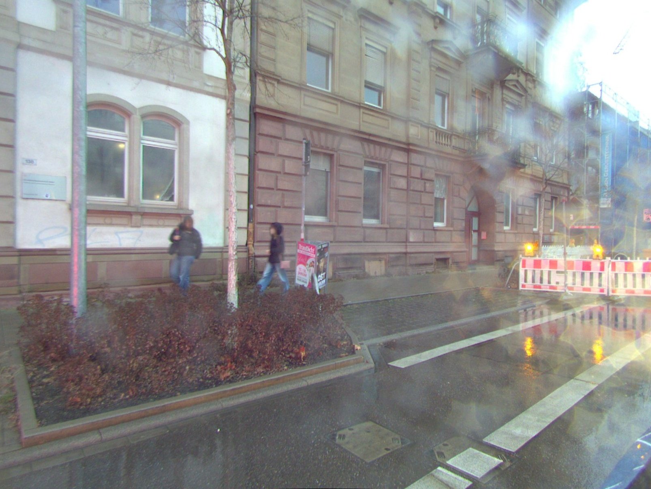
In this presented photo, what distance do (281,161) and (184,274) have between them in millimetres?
3914

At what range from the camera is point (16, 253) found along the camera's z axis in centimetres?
709

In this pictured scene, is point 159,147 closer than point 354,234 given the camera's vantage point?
Yes

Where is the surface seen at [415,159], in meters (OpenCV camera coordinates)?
(3.10, -2.83, 13.92)

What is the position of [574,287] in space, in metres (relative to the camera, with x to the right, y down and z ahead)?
(6.88, 1.14, 11.16)

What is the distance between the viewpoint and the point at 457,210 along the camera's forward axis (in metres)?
15.7

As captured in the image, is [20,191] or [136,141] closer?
[20,191]

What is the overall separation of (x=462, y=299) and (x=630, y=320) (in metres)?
4.76

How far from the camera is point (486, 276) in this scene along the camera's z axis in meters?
13.6

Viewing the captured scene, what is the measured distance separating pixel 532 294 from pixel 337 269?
5382 mm

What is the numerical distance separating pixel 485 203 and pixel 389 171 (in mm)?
7034

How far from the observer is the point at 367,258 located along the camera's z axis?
1268 cm

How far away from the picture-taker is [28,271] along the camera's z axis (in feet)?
23.8

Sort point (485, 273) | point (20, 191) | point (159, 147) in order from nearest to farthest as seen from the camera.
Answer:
point (20, 191)
point (159, 147)
point (485, 273)

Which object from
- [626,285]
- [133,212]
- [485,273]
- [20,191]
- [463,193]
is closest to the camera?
[20,191]

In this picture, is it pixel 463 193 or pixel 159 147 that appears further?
pixel 463 193

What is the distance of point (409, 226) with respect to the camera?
45.6 feet

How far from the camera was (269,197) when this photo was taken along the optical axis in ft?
33.8

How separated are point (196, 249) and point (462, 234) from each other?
11.2 metres

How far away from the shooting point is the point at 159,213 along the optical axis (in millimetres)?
8687

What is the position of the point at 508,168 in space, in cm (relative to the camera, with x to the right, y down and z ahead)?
(788, -316, 1734)

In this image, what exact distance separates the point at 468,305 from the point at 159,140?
7.74 m

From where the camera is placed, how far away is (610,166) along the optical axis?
22030 mm
